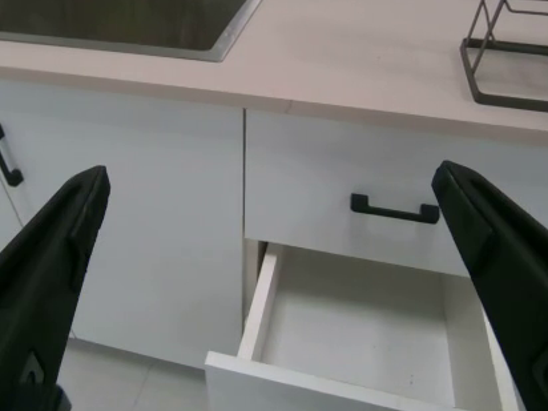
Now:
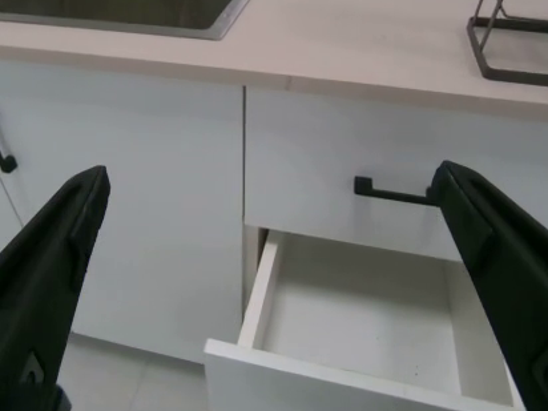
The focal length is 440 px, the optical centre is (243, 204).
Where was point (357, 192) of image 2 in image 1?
[353, 209]
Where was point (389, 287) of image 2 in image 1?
[385, 297]
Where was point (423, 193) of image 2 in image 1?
[418, 211]
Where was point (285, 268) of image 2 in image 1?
[284, 279]
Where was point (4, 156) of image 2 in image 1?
[11, 170]
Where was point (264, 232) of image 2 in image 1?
[263, 245]
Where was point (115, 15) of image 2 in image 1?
[117, 27]
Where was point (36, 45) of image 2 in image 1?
[43, 68]
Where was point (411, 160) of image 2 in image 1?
[406, 179]
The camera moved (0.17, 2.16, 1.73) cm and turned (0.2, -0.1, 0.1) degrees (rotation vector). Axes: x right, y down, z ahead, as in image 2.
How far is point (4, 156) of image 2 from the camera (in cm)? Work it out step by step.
In image 1: (11, 170)
Lens distortion: small
Without the rotation = (11, 170) rotated by (-0.2, 0.1, -0.1) degrees = (12, 172)
Shift in y = 172 - 156 = 16 px
Pixels from centre = 172 - 204 = -32 px
Depth = (focal length * move down - pixels from centre * move ahead) / shift = (440 * 2.16 - (-32) * 1.73) / 16 = (950.4 - (-55.36)) / 16 = 1005.76 / 16 = 62.9 cm
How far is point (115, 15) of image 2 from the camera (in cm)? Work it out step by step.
In image 1: (117, 27)
Lens distortion: small
Without the rotation = (117, 27) rotated by (-0.2, 0.1, -0.1) degrees = (118, 29)
Shift in y = 29 - 15 = 14 px
Pixels from centre = 29 - 204 = -175 px
Depth = (focal length * move down - pixels from centre * move ahead) / shift = (440 * 2.16 - (-175) * 1.73) / 14 = (950.4 - (-302.75)) / 14 = 1253.15 / 14 = 89.5 cm
